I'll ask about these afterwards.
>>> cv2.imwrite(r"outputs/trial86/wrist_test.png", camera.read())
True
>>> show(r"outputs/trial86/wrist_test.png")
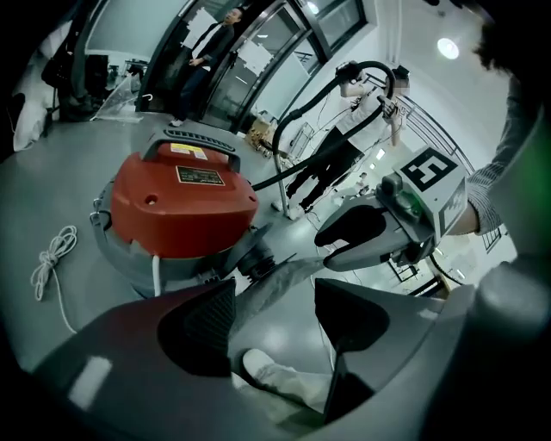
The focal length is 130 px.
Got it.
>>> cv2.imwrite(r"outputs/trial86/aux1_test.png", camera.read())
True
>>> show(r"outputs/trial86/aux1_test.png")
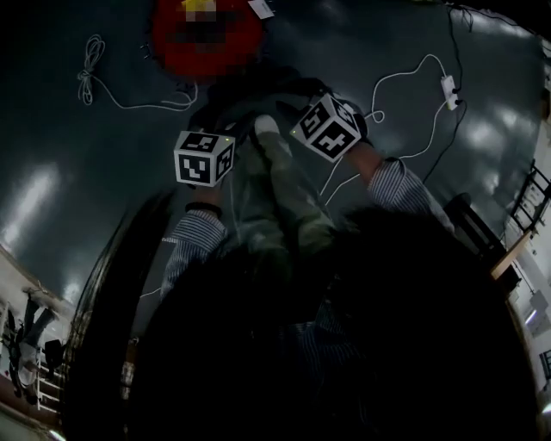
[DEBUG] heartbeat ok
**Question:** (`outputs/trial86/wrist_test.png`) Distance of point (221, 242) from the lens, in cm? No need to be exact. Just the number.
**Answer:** 16

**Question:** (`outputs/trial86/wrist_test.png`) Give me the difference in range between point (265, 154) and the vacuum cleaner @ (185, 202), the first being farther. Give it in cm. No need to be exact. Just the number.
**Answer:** 213

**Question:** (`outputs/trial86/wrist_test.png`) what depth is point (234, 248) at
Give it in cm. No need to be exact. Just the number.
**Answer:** 18

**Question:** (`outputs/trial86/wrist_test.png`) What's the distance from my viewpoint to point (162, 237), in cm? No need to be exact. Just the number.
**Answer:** 10

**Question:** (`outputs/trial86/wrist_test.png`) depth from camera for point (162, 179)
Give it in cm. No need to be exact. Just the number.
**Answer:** 11

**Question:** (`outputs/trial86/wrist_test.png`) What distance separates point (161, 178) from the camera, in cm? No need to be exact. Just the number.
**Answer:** 11

